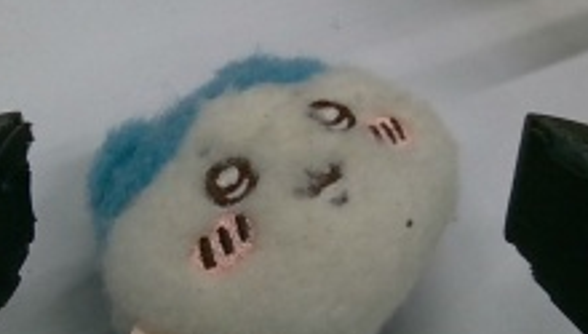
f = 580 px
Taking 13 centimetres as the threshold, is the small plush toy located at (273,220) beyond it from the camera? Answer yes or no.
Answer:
No
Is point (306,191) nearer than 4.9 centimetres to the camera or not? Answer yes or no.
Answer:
No
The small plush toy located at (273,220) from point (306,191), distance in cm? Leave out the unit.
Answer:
0.7
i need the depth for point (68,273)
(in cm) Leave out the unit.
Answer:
10.8
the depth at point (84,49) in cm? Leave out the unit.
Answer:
13.5
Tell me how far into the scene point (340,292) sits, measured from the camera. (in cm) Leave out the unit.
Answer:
8.5
